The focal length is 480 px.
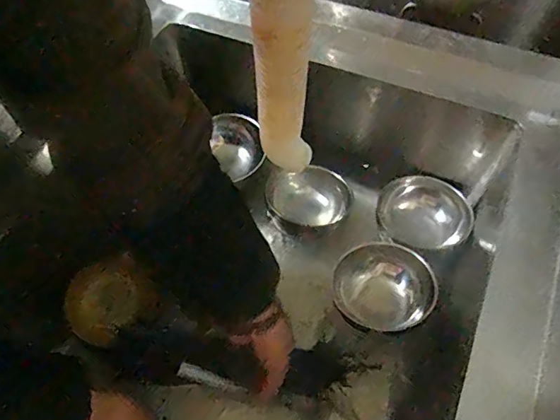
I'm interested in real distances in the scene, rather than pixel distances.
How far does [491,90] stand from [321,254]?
0.27 meters

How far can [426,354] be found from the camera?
0.51 meters

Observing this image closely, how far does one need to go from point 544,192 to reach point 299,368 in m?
0.31

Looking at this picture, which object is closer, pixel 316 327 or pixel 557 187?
pixel 557 187

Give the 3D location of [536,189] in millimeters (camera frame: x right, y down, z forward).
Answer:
(247, -19, 473)

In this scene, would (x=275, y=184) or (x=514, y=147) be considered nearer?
(x=514, y=147)

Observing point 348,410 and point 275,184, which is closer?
point 348,410

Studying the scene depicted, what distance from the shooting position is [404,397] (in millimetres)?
509

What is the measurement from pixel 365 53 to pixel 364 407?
384mm

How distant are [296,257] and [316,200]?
0.278 ft

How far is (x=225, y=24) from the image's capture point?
56.6 centimetres

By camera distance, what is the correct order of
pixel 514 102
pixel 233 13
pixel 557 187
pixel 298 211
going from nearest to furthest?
pixel 557 187 < pixel 514 102 < pixel 233 13 < pixel 298 211

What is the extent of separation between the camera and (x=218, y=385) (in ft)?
1.72

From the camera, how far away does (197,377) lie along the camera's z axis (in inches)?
20.19

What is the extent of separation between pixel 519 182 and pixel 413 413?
25.6 centimetres

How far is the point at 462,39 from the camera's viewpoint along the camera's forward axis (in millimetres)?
533

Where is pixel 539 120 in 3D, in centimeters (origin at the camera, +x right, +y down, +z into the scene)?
(26.6, -9.2, 50.3)

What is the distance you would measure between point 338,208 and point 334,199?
13 millimetres

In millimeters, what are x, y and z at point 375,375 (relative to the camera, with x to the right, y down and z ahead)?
(104, 180, 527)

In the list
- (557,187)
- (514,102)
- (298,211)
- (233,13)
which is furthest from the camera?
(298,211)

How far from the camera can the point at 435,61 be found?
529 millimetres

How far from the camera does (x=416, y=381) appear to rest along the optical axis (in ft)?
1.67

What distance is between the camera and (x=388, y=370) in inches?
20.62
